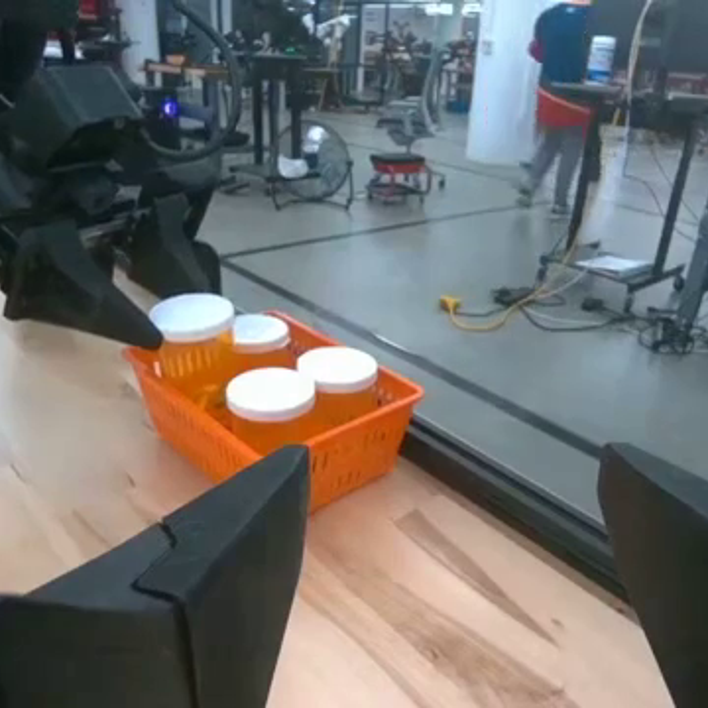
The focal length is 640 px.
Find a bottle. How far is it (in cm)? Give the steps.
Pixel: (268, 392)
Opposite edges: (232, 416), (316, 403)
Size in pixels = sqrt((316 - 232)^2 + (416 - 403)^2) = 85 px
Real size: about 4.2 cm
Depth = focal length * real size / size in pixels = 640 * 4.2 / 85 = 31.6 cm
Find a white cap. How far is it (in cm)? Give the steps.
Pixel: (343, 370)
Opposite edges: (299, 369), (376, 369)
Size in pixels = 376 - 299 = 77 px
Real size: about 4.3 cm
Depth = focal length * real size / size in pixels = 640 * 4.3 / 77 = 35.7 cm
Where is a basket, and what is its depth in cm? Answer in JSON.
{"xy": [356, 449], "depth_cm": 33.9}
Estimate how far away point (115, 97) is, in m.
0.34
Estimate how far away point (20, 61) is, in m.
0.34
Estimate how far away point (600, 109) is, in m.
2.93
